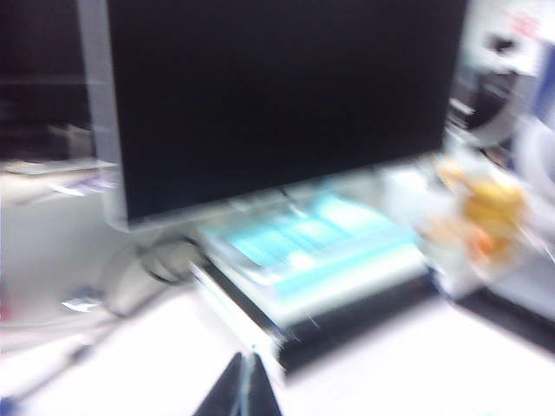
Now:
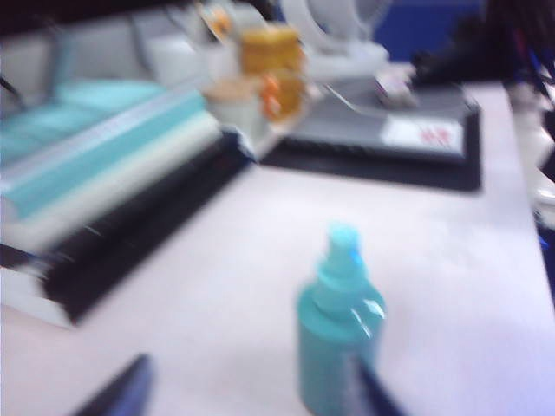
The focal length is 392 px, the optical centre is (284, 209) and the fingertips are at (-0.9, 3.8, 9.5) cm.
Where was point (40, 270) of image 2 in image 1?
[279, 341]
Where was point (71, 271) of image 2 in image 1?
[296, 347]
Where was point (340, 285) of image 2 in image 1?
out of view
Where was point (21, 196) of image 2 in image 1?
[282, 288]
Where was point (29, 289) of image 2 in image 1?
[269, 349]
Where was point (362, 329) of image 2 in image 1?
out of view
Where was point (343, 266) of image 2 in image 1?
out of view
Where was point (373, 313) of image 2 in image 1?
out of view
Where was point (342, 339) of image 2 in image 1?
out of view
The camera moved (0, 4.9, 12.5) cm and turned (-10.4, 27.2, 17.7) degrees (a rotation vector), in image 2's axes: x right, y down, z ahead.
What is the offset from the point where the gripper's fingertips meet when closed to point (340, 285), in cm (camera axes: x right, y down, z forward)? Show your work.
In image 1: out of view, so can't triangulate
Depth ~ 18.8 cm
Right of the camera = (x - centre x) * depth / focal length = (340 - 284) * 18.8 / 392 = 2.7 cm
Down from the camera = (y - centre y) * depth / focal length = (285 - 209) * 18.8 / 392 = 3.6 cm
Offset = (right, down, depth) - fingertips = (2.7, 3.6, 18.8) - (-0.9, 3.8, 9.5) = (3.6, -0.2, 9.3) cm
Would the fingertips close on that exact spot? no
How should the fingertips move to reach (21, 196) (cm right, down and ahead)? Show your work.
In image 1: (282, 288)
Lens distortion: small
Corrected for the turn = (282, 288) rotated by (10.4, -27.2, -17.7) degrees = (102, 248)
Parallax in x = 102 - 21 = 81 px
Pixels from centre = 102 - 284 = -182 px
Depth = (focal length * move right - pixels from centre * move ahead) / parallax = (392 * 0 - (-182) * 12.5) / 81 = (0 - (-2275)) / 81 = 2275 / 81 = 28.1 cm
Right of the camera ~ -18.7 cm
Down from the camera ~ -0.9 cm
Offset = (right, down, depth) - fingertips = (-18.7, -0.9, 28.1) - (-0.9, 3.8, 9.5) = (-17.8, -4.7, 18.6) cm
Would the fingertips close on that exact spot? no
